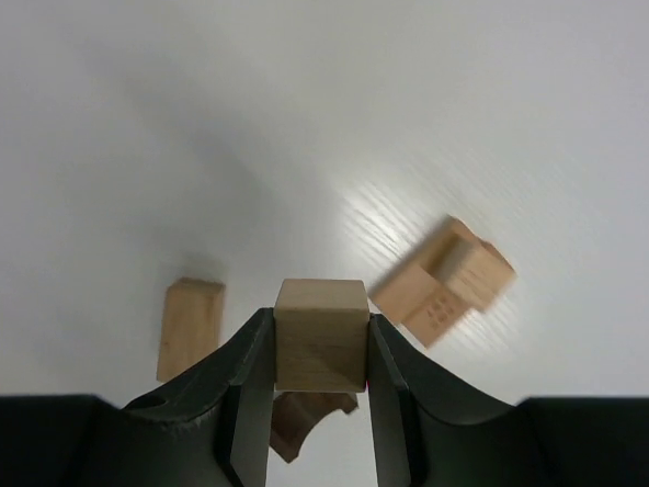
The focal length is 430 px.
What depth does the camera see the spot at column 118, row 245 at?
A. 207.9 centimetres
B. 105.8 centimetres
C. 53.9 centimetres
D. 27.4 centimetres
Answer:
D
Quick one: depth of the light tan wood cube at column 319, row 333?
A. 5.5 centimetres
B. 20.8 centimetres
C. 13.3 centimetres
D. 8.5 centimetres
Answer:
C
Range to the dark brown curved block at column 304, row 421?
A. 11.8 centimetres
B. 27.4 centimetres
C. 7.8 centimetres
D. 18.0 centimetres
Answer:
B
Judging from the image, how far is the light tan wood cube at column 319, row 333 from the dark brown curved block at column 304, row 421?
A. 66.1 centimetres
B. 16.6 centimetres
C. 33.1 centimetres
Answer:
B
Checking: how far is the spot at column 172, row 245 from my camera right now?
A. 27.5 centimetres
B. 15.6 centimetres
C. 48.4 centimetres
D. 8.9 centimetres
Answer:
A
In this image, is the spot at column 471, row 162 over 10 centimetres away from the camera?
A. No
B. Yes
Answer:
B
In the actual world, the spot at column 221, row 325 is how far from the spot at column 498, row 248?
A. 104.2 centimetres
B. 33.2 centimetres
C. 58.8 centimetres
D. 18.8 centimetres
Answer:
D
